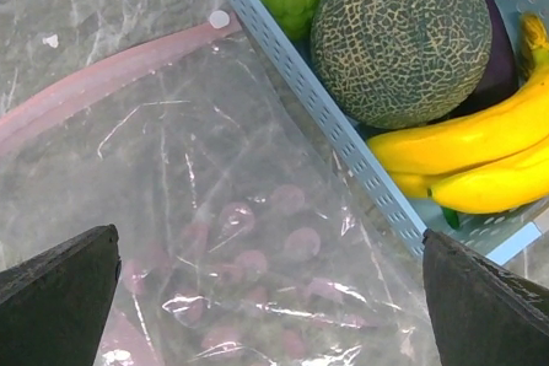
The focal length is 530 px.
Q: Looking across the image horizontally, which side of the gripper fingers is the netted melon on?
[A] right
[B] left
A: [A] right
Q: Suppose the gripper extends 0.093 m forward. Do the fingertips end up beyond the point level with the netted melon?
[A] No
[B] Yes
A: [A] No
